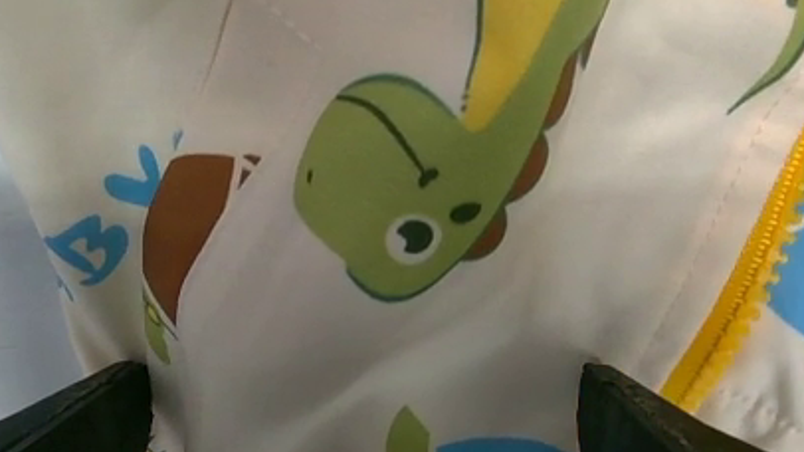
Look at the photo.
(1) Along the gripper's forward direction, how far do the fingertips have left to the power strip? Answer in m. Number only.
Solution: No power strip visible
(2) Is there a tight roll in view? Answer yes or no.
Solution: No
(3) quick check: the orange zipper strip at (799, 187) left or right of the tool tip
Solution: right
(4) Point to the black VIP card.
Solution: No black VIP card in view
